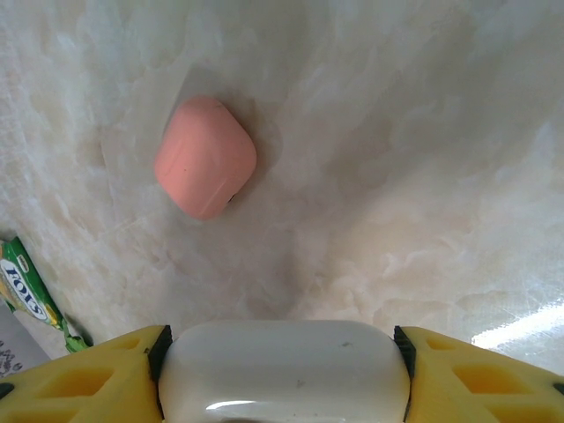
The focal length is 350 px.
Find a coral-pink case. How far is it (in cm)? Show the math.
Pixel: (205, 157)
Opposite edges: (169, 123), (237, 191)
Size in the image = √((237 - 169)² + (191 - 123)²) = 96 px
Physical size ≈ 4.3 cm
Distance = focal length · physical size / size in the image = 350 · 4.3 / 96 = 15.7 cm
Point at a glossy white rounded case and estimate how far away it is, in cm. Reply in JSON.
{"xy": [285, 384], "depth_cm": 7.2}
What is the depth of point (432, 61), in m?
0.106
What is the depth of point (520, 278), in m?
0.119
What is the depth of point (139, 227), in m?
0.250
